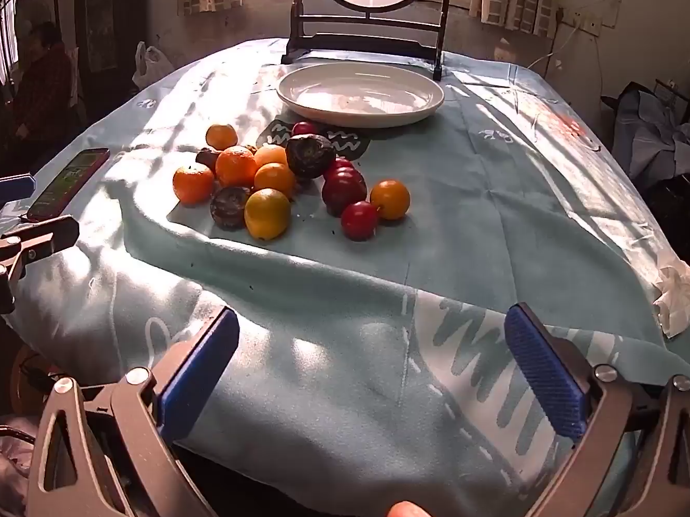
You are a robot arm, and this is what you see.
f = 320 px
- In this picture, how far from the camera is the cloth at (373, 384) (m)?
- It's about 0.157 m away.
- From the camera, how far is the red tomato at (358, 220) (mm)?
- It's 257 mm away.
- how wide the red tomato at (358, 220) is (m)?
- I'd put it at 0.030 m.
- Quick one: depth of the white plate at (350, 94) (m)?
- Close to 0.498 m.
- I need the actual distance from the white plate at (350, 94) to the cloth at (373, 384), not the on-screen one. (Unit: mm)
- Roughly 451 mm.
